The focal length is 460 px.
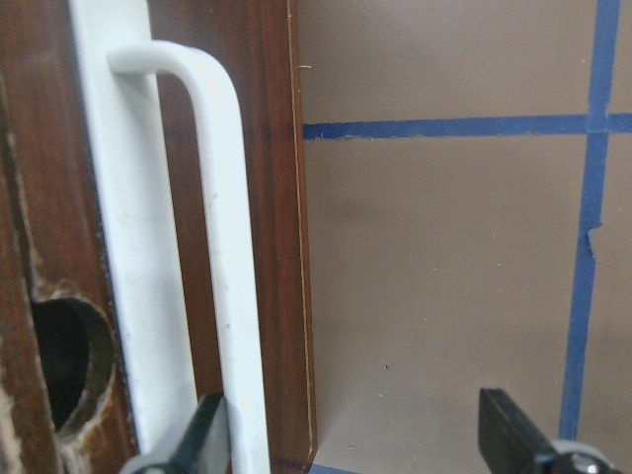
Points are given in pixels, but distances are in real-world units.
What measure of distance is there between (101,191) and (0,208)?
0.03m

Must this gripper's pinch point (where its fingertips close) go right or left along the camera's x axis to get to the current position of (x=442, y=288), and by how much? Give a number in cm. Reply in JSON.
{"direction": "right", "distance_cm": 6.3}

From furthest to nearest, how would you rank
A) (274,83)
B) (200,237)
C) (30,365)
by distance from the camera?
1. (274,83)
2. (200,237)
3. (30,365)

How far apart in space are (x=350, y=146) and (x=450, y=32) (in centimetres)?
8.2

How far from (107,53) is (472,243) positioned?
0.693 feet

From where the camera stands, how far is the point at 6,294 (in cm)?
10.1

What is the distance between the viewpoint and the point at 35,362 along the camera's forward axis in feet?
0.35

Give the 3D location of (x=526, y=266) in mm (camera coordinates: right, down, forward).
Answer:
(116, 18, 259)

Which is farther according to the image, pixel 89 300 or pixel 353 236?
pixel 353 236

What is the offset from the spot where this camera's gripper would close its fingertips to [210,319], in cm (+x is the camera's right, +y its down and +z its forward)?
(-5.5, -2.6, 2.1)

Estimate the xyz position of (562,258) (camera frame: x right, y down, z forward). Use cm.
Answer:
(13.3, 1.3, 25.2)

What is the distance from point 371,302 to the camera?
0.29 meters

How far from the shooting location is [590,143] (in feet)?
0.77

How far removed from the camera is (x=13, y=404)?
0.10 metres

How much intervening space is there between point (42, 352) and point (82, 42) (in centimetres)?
7.9

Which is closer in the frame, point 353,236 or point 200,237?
point 200,237

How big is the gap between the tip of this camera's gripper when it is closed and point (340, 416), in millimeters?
174

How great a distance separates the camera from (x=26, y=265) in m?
0.11

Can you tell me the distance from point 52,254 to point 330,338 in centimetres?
21.9

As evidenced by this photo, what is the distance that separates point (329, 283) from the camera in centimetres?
30.0

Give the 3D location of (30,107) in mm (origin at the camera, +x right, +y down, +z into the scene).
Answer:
(-68, -29, 105)

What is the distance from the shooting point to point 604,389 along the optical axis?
260 millimetres

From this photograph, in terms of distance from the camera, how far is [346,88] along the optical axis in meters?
0.27

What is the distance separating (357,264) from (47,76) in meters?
0.21

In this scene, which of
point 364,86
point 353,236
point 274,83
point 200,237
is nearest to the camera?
point 200,237

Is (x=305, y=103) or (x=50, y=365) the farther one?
(x=305, y=103)

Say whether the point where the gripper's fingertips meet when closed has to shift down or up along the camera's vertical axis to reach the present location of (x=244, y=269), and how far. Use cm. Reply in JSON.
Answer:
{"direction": "up", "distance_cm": 5.0}
